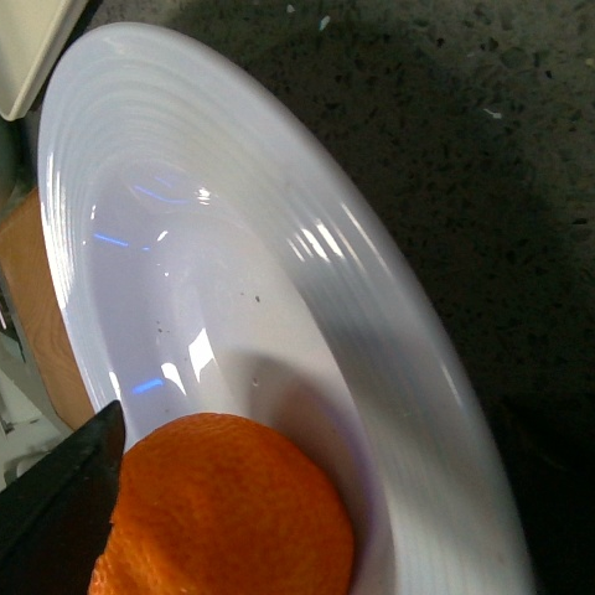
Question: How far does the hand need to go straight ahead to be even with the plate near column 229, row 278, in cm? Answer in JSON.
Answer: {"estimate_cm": 6.2}

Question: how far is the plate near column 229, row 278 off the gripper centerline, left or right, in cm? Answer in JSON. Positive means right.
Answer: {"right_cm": -1.7}

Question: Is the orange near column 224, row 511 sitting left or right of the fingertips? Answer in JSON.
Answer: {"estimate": "left"}

